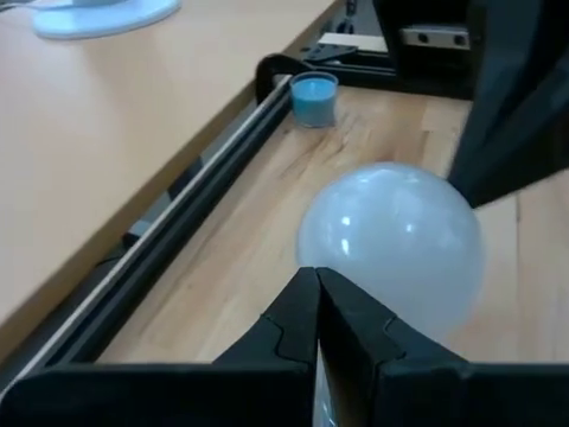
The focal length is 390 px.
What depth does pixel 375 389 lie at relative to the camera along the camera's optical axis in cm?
5.4

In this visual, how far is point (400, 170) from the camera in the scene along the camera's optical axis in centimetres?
12.7

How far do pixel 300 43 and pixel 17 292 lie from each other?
1.764ft

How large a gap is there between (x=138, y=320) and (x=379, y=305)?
0.23 m

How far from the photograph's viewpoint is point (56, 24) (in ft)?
2.32

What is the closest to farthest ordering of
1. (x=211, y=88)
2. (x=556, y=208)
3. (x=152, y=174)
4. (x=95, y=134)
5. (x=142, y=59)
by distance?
(x=556, y=208) < (x=152, y=174) < (x=95, y=134) < (x=211, y=88) < (x=142, y=59)

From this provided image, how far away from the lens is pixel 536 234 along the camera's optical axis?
29.2 centimetres

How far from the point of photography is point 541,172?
0.401ft

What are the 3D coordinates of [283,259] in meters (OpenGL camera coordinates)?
(-0.001, -0.035, -0.292)

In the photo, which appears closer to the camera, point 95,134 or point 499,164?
point 499,164

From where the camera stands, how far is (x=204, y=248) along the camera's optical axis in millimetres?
306

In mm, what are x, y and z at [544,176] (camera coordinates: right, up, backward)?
(84, 12, -124)

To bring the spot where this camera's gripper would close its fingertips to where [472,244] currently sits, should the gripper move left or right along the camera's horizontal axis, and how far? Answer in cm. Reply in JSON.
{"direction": "right", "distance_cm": 4.7}

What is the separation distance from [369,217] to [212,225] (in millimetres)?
224

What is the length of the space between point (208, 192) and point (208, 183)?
0.01m

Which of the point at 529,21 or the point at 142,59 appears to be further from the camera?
the point at 142,59

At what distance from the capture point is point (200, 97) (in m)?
0.48

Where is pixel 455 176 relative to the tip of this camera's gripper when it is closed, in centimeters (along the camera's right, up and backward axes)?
(4.5, 3.2, -1.4)

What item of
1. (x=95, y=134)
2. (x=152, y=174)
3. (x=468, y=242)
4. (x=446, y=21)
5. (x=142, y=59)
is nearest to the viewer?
(x=468, y=242)

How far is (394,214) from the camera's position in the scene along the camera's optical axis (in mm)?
116

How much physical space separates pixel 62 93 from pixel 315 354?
59.5cm

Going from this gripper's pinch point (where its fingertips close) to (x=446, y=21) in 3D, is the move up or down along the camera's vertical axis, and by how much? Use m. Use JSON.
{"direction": "up", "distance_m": 0.109}

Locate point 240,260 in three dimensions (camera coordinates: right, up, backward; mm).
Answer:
(-34, -36, -294)

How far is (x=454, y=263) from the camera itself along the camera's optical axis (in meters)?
0.11

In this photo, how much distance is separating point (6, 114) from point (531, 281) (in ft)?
2.00

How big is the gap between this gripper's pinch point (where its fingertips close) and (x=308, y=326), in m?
0.04

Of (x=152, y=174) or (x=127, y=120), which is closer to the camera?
(x=152, y=174)
